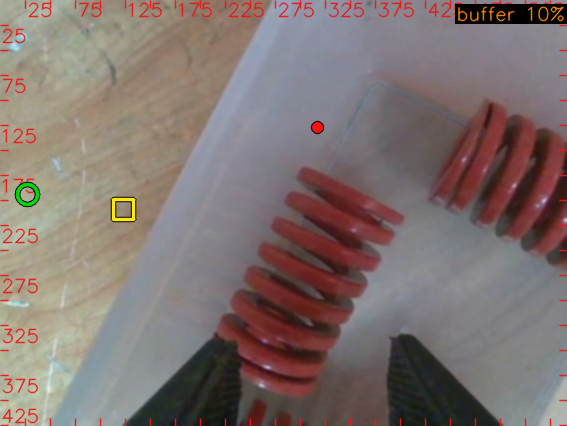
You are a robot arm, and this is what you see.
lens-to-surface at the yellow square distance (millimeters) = 150
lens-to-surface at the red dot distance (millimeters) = 138
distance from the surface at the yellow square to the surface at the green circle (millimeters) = 34
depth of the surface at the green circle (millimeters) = 155
